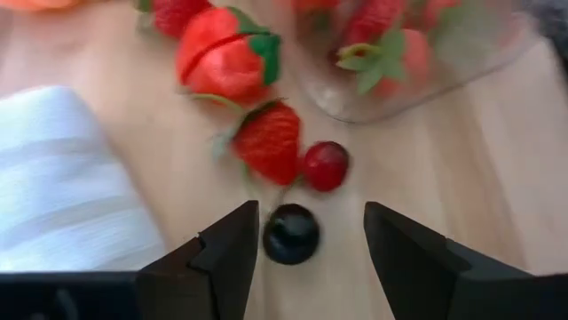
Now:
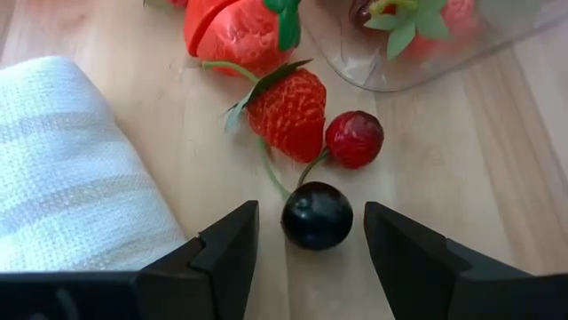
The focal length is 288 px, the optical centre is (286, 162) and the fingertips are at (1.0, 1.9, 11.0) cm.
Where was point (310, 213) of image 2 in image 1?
[285, 232]
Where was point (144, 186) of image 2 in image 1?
[134, 205]
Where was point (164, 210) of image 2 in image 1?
[151, 227]
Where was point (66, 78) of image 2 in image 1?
[66, 107]
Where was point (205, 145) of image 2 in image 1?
[192, 166]
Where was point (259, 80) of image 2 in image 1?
[244, 113]
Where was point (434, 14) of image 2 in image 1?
[395, 61]
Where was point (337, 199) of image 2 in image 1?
[309, 219]
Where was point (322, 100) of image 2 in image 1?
[299, 132]
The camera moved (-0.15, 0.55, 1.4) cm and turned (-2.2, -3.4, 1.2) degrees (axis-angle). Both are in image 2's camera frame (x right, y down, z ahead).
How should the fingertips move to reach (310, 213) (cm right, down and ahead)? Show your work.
Same point in image 1: (285, 232)
Lens distortion: small
Corrected for the turn = (285, 232) rotated by (2.2, 3.4, -1.2) degrees = (303, 220)
Shift in x = 303 - 310 = -7 px, too small to triangulate
Depth by eye: about 10.0 cm
Right of the camera = (x - centre x) * depth / focal length = (310 - 286) * 10.0 / 288 = 0.8 cm
Down from the camera = (y - centre y) * depth / focal length = (213 - 162) * 10.0 / 288 = 1.8 cm
From the fingertips = (right, down, depth) - fingertips = (0.8, 1.8, 10.0) - (1.0, 1.9, 11.0) = (-0.2, -0.1, -1.0) cm
Would the fingertips close on that exact spot? yes
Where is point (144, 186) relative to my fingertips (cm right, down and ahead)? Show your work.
Same point in image 1: (134, 205)
Lens distortion: small
Corrected for the turn = (134, 205) rotated by (2.2, 3.4, -1.2) degrees = (157, 196)
Shift in x = 157 - 144 = 13 px
Pixels from centre = 157 - 286 = -129 px
Depth = (focal length * move right - pixels from centre * move ahead) / shift = (288 * (-0.15) - (-129) * 1.4) / 13 = (-43.2 - (-180.6)) / 13 = 137.4 / 13 = 10.6 cm
Right of the camera = (x - centre x) * depth / focal length = (144 - 286) * 10.6 / 288 = -5.2 cm
Down from the camera = (y - centre y) * depth / focal length = (186 - 162) * 10.6 / 288 = 0.9 cm
From the fingertips = (right, down, depth) - fingertips = (-5.2, 0.9, 10.6) - (1.0, 1.9, 11.0) = (-6.2, -1.0, -0.4) cm
Would the fingertips close on that exact spot? no
